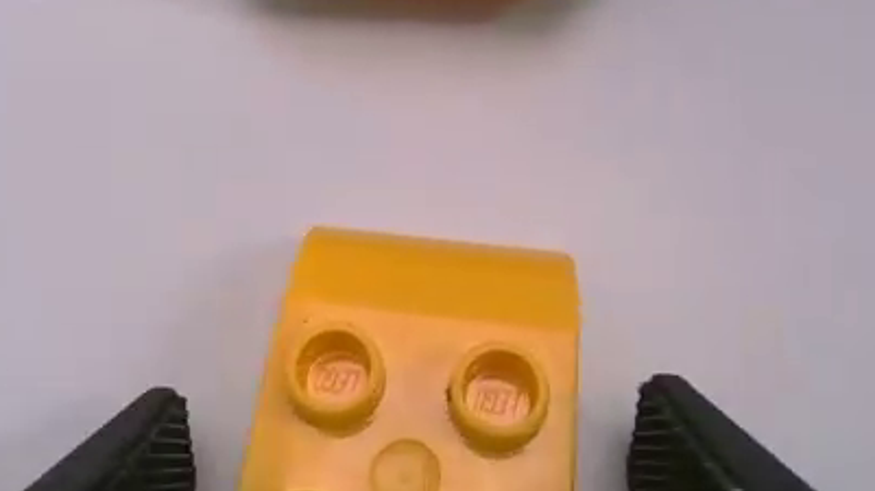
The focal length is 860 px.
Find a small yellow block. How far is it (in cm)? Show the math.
Position in the image: (402, 474)
Edge pixels: (252, 432), (575, 444)
Size in the image = √((575 − 252)² + (444 − 432)²) = 323 px
Actual size ≈ 3.1 cm
Depth = focal length × actual size ÷ size in the image = 860 × 3.1 ÷ 323 = 8.3 cm
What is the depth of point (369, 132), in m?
0.126
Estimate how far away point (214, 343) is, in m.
0.109
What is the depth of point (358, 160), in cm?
12.3
